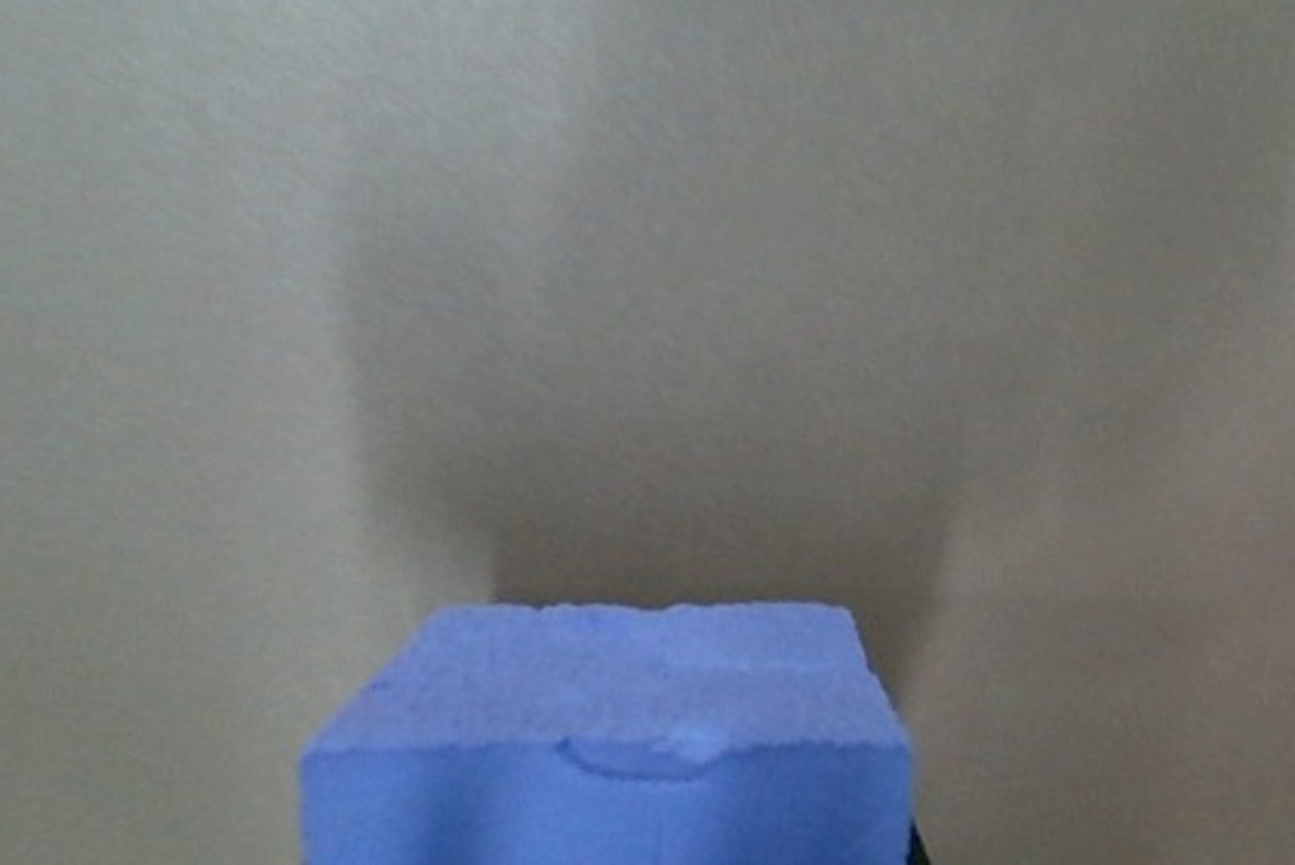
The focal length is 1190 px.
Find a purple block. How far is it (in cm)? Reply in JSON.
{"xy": [604, 835], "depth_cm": 10.6}
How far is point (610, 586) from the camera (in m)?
0.190
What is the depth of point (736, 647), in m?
0.137
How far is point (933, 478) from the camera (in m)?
0.191
